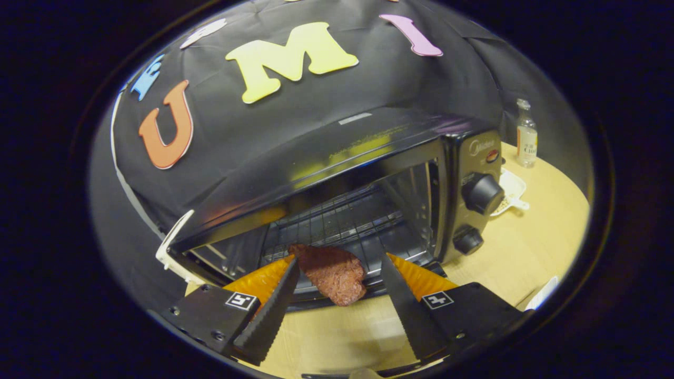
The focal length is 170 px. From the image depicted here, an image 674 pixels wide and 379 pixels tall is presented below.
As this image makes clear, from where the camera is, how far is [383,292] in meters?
0.17

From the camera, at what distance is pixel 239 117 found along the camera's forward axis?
37.6 centimetres

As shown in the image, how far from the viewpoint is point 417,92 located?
41.0cm

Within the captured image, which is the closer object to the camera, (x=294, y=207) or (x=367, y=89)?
(x=294, y=207)

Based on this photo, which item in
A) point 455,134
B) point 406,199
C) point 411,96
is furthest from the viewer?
point 411,96

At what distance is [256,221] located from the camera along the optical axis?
0.309 ft

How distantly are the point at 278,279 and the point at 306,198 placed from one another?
7.6 cm

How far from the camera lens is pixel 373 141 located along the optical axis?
0.358 feet

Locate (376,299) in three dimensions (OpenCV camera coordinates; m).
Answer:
(0.045, 0.160, 0.174)

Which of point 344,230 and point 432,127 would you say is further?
point 344,230

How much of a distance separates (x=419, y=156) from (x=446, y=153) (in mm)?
21

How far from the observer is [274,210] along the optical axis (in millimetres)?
92

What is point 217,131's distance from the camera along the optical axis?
373 millimetres

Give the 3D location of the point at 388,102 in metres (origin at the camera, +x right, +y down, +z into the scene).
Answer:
(0.137, -0.301, 0.421)

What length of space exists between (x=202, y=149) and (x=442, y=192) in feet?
1.95

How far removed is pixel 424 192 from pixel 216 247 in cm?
24.1

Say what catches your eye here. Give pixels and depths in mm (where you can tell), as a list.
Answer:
- clear bottle [526, 134]
- wooden table [516, 258]
- wire rack [342, 216]
- black toaster oven [468, 152]: 82 mm
- small white dish [512, 190]

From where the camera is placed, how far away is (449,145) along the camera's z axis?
82mm
